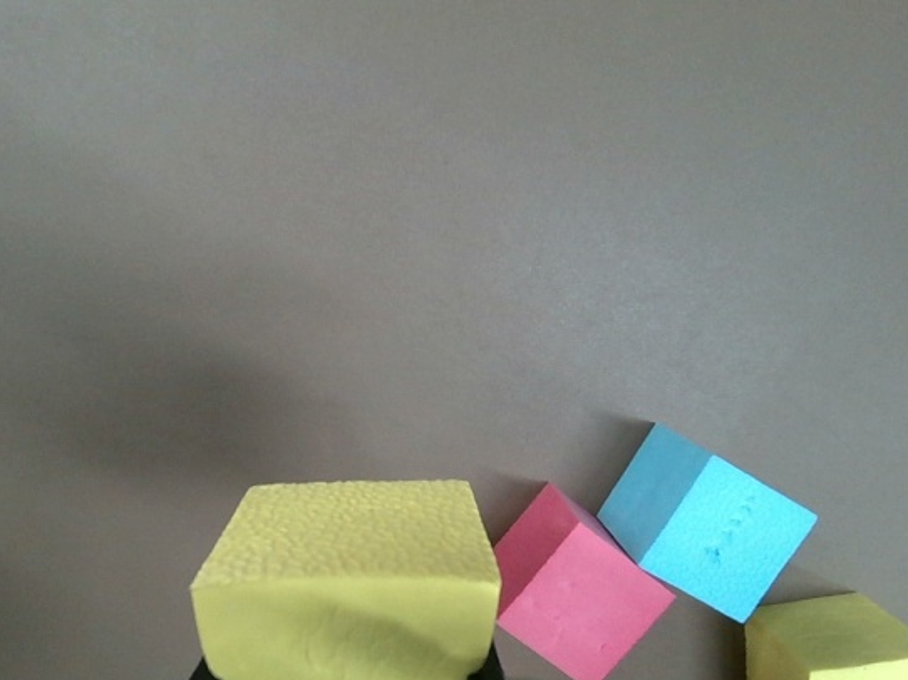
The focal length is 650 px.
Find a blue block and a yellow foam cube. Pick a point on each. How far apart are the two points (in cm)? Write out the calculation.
Blue block: pixel (702, 526), depth ≈ 28.0 cm
Yellow foam cube: pixel (345, 598), depth ≈ 12.0 cm
Offset across the image ≈ 14.3 cm
Depth offset = 28.0 − 12.0 = 16.0 cm
Distance = √(offset across the image² + depth offset²) = √(14.3² + 16.0²) = 21.5 cm
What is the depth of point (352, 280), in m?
0.317
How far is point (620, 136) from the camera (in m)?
0.304
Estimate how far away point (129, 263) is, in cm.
31.4
